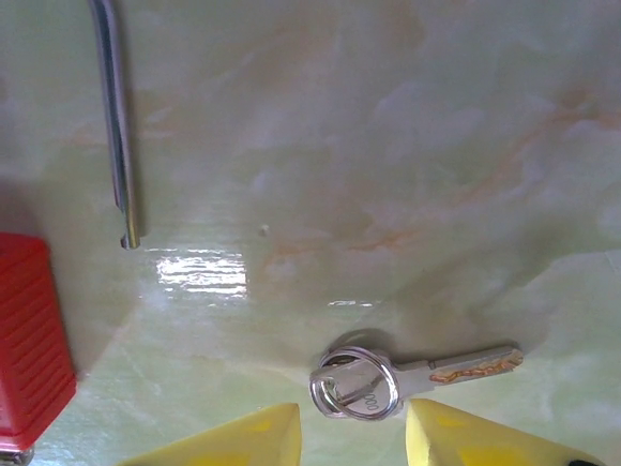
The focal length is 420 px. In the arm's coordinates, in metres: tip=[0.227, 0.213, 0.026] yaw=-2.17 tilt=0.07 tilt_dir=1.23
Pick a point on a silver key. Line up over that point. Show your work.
Silver key: pixel (428, 375)
Where the gripper would land: (356, 375)
Offset right in the image ≈ 0.018 m
Offset up in the image ≈ 0.000 m
Image right, in the arm's axes = (cos(yaw), sin(yaw)) = (cos(-2.17), sin(-2.17)) = (-0.564, -0.826)
Image up, in the arm's axes = (-sin(yaw), cos(yaw)) = (0.826, -0.564)
Move = offset right × image right + offset up × image up = 0.018 × (-0.564, -0.826) + 0.000 × (0.826, -0.564) = (-0.010, -0.015) m
Goal = tip + move = (0.227, 0.213) + (-0.010, -0.015) = (0.217, 0.198) m
Length of the move = √((-0.010)² + (-0.015)²) = 0.018 m
Lined up before the move (within 0.02 m)? 0.018 < 0.02, so yes
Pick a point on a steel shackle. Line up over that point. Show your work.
Steel shackle: pixel (116, 117)
Where the gripper would land: (356, 375)
Offset right in the image ≈ -0.045 m
Offset up in the image ≈ 0.064 m
Image right, in the arm's axes = (cos(yaw), sin(yaw)) = (cos(-2.17), sin(-2.17)) = (-0.564, -0.826)
Image up, in the arm's axes = (-sin(yaw), cos(yaw)) = (0.826, -0.564)
Move = offset right × image right + offset up × image up = -0.045 × (-0.564, -0.826) + 0.064 × (0.826, -0.564) = (0.078, 0.001) m
Goal = tip + move = (0.227, 0.213) + (0.078, 0.001) = (0.305, 0.214) m
Length of the move = √(0.078² + 0.001²) = 0.078 m
Lined up before the move (within 0.02 m)? 0.078 ≥ 0.02, so no
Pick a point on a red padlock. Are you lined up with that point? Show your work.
Red padlock: pixel (27, 332)
Where the gripper would land: (356, 375)
Offset right in the image ≈ -0.071 m
Offset up in the image ≈ 0.022 m
Image right, in the arm's axes = (cos(yaw), sin(yaw)) = (cos(-2.17), sin(-2.17)) = (-0.564, -0.826)
Image up, in the arm's axes = (-sin(yaw), cos(yaw)) = (0.826, -0.564)
Move = offset right × image right + offset up × image up = -0.071 × (-0.564, -0.826) + 0.022 × (0.826, -0.564) = (0.058, 0.046) m
Goal = tip + move = (0.227, 0.213) + (0.058, 0.046) = (0.285, 0.259) m
Length of the move = √(0.058² + 0.046²) = 0.074 m
Lined up (within 0.02 m)? 0.074 ≥ 0.02, so no
